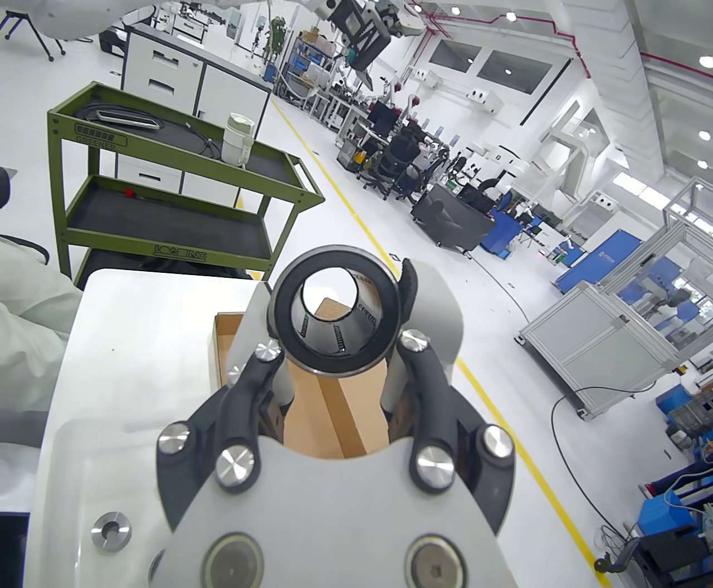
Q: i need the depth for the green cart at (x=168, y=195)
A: 109 centimetres
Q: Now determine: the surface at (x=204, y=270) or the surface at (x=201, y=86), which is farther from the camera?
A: the surface at (x=201, y=86)
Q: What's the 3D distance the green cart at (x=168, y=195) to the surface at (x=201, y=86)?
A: 77 centimetres
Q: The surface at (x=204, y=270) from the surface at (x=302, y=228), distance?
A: 131 centimetres
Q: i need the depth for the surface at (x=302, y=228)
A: 228 centimetres
